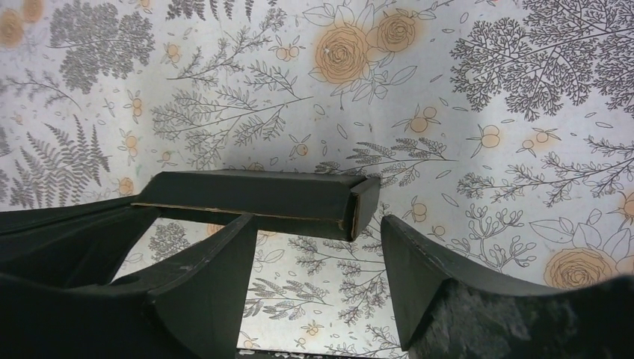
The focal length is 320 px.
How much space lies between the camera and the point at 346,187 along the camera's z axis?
0.532 feet

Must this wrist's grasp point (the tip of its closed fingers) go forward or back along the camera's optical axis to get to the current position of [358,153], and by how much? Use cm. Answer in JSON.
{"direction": "forward", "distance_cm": 9.2}

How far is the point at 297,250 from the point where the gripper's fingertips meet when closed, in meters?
0.120

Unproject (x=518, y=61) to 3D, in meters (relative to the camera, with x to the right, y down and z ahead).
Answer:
(0.127, -0.078, 0.206)

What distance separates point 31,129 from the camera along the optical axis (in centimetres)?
34.3

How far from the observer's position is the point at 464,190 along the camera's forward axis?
0.221m

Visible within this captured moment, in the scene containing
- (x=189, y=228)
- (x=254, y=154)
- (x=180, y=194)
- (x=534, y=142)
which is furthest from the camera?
(x=189, y=228)

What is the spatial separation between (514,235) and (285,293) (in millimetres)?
177

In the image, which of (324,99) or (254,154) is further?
(254,154)

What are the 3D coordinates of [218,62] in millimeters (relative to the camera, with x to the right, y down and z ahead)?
(-85, -101, 269)

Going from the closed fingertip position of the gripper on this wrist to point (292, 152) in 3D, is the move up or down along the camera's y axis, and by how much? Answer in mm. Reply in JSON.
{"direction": "up", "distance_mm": 43}

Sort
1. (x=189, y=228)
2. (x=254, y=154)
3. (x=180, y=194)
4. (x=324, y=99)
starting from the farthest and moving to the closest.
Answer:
(x=189, y=228) → (x=254, y=154) → (x=324, y=99) → (x=180, y=194)

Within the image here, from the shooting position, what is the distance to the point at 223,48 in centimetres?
26.7

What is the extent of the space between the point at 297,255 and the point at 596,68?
0.236 meters

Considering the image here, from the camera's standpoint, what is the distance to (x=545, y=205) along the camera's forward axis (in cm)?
20.8

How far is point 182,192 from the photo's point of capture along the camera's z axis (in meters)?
0.182

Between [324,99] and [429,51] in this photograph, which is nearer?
[429,51]

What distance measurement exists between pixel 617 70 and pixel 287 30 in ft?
0.712

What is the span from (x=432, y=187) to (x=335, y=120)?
0.282ft

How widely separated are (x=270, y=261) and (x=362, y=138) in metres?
0.126

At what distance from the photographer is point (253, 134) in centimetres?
26.5

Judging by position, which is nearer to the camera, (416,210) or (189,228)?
(416,210)

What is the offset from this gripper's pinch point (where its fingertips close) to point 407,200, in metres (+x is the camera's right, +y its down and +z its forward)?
(0.064, -0.006, 0.084)

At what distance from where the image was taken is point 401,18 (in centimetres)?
22.4

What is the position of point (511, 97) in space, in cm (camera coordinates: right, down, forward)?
(12.4, -5.6, 20.9)

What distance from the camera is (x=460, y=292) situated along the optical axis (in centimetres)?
6.8

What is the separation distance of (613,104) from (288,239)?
23.4cm
